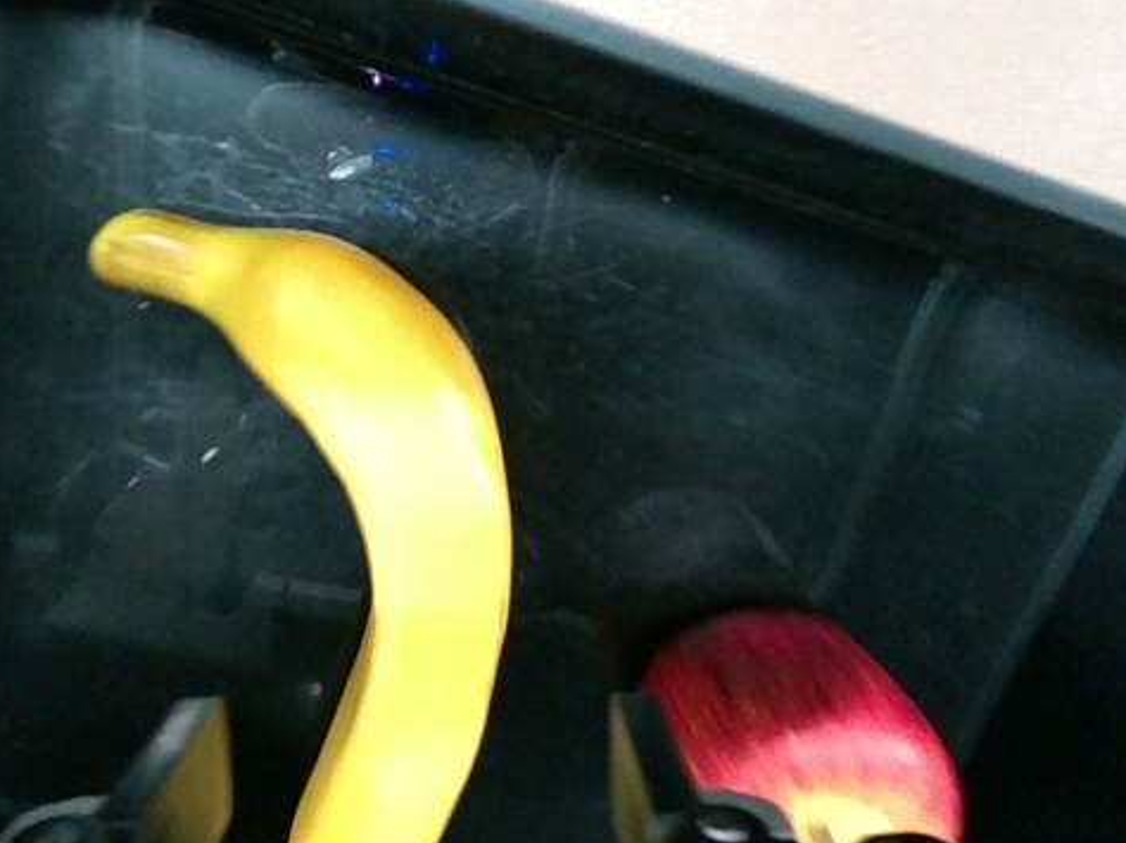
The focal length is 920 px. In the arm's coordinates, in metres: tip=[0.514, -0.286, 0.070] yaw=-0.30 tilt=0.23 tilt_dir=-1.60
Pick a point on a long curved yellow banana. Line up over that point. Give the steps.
Long curved yellow banana: pixel (336, 331)
Going straight down, the gripper lands at: (419, 690)
Offset right in the image ≈ -0.013 m
Offset up in the image ≈ 0.068 m
Image right, in the arm's axes = (cos(yaw), sin(yaw)) = (cos(-0.30), sin(-0.30)) = (0.955, -0.296)
Image up, in the arm's axes = (-sin(yaw), cos(yaw)) = (0.296, 0.955)
Move = offset right × image right + offset up × image up = -0.013 × (0.955, -0.296) + 0.068 × (0.296, 0.955) = (0.008, 0.069) m
Goal = tip + move = (0.514, -0.286) + (0.008, 0.069) = (0.522, -0.217) m
Distance to move = √(0.008² + 0.069²) = 0.069 m
Already lined up (within 0.02 m)? 0.069 ≥ 0.02, so no
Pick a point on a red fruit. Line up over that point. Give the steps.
Red fruit: pixel (785, 715)
Going straight down, the gripper lands at: (419, 690)
Offset right in the image ≈ 0.078 m
Offset up in the image ≈ -0.021 m
Image right, in the arm's axes = (cos(yaw), sin(yaw)) = (cos(-0.30), sin(-0.30)) = (0.955, -0.296)
Image up, in the arm's axes = (-sin(yaw), cos(yaw)) = (0.296, 0.955)
Move = offset right × image right + offset up × image up = 0.078 × (0.955, -0.296) + (-0.021) × (0.296, 0.955) = (0.068, -0.043) m
Goal = tip + move = (0.514, -0.286) + (0.068, -0.043) = (0.582, -0.329) m
Distance to move = √(0.068² + (-0.043)²) = 0.080 m
Already lined up (within 0.02 m)? 0.080 ≥ 0.02, so no
